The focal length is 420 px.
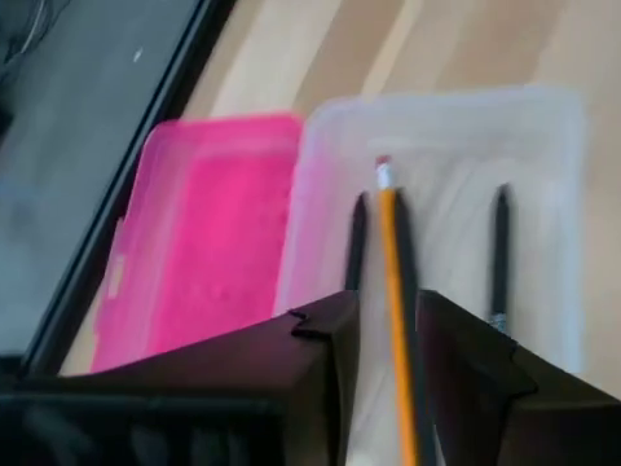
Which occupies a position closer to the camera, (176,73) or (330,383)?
(330,383)

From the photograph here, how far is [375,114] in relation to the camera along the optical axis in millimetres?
223

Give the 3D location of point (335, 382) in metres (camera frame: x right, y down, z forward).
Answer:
(0.004, 0.022, 0.061)

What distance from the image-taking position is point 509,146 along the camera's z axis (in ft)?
0.690

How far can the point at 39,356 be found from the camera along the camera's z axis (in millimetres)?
332

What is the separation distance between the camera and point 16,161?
2183 mm

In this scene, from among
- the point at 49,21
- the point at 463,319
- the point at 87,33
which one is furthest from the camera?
the point at 49,21

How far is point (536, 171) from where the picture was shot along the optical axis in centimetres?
20.3

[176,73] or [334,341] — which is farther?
[176,73]

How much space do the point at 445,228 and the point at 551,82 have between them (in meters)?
0.094

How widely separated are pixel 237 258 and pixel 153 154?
0.099 metres

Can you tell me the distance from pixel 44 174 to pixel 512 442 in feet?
7.844

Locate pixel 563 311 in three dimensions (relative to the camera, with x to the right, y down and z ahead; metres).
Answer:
(0.117, 0.036, 0.185)

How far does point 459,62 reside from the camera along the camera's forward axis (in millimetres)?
239

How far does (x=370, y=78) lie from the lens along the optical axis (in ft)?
0.868

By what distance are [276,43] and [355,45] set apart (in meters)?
0.066

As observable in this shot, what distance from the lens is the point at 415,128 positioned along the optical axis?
0.225 meters
